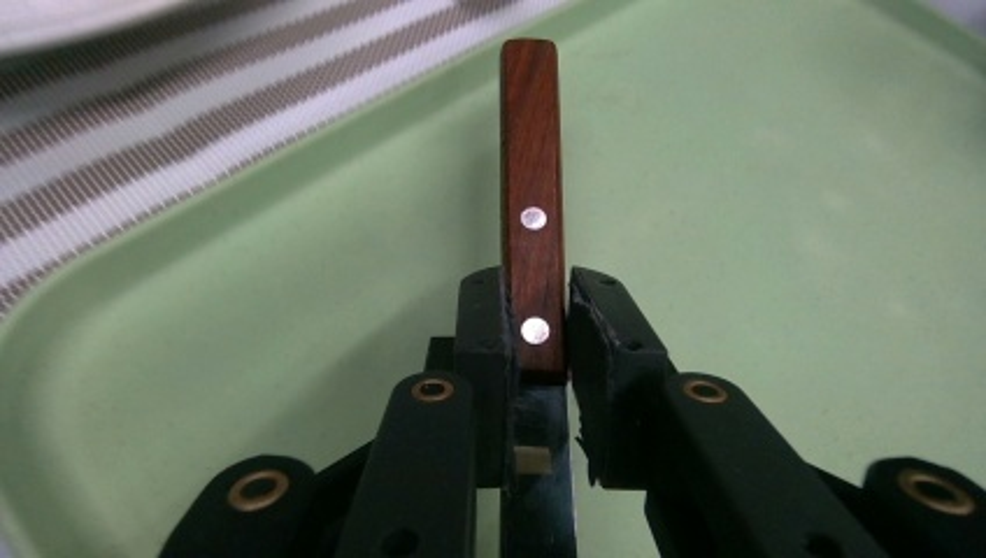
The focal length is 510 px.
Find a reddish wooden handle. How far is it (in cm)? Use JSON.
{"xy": [529, 59], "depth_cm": 12.7}
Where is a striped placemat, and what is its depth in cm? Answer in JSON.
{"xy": [145, 110], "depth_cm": 15.0}
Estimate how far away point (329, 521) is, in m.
0.062
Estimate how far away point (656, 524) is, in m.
0.072
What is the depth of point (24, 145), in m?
0.138
